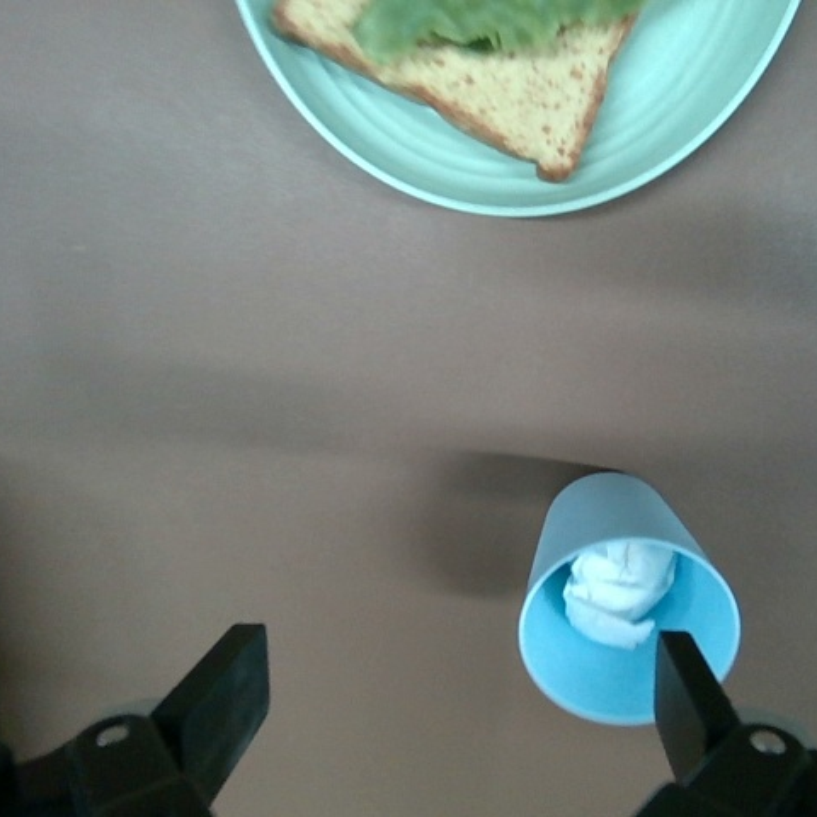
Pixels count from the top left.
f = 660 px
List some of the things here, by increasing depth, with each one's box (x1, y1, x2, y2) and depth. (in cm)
bread slice: [272, 0, 635, 182]; 23.1 cm
turquoise plate: [237, 0, 800, 218]; 23.7 cm
light blue cup: [519, 473, 740, 725]; 26.1 cm
crumpled white paper: [563, 541, 676, 650]; 26.9 cm

